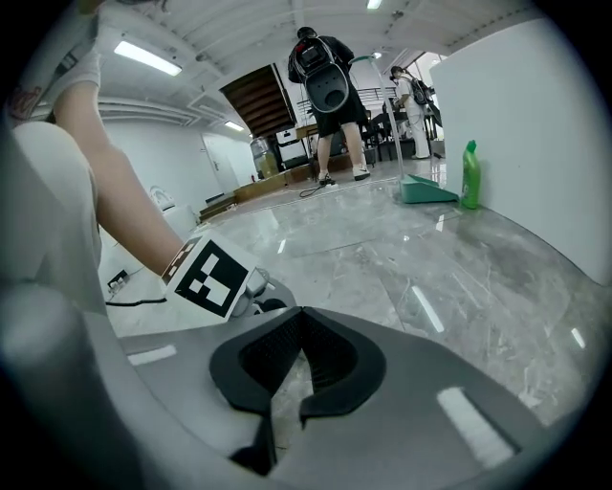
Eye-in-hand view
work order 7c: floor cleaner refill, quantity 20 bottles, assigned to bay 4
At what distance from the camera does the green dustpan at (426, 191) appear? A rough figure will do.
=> Around 44 centimetres
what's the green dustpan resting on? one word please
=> floor
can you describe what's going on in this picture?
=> it's a wide fisheye view from a gripper held low over a shiny tiled floor, with someone's arm and a black and white square marker on the left. a couple of people wearing backpacks stand further back in a bright room with white walls. some cleaning things sit on the floor by a white panel on the right.
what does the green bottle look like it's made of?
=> plastic, by the looks of it
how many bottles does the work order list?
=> 20 bottles
